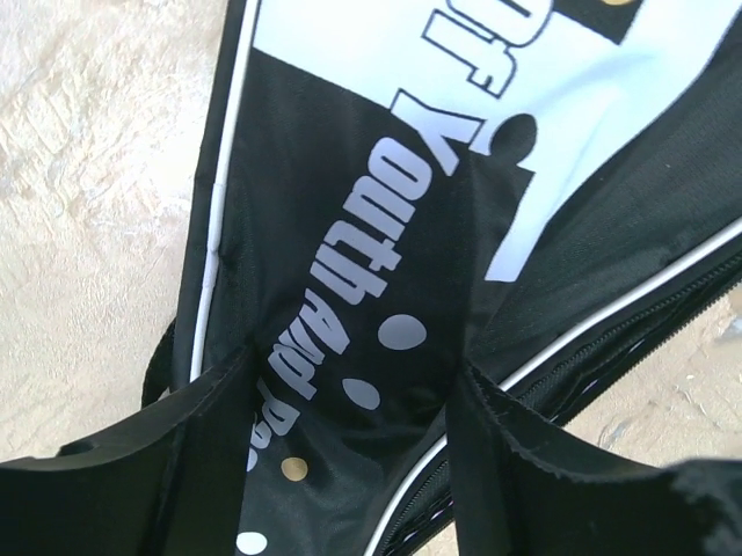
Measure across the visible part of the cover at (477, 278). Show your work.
Physical size ~ 14.4 cm
Edges: (183, 278), (649, 278)
Apparent size = 649 - 183 = 466 px
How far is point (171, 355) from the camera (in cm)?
15.7
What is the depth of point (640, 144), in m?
0.112
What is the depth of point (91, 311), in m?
0.153
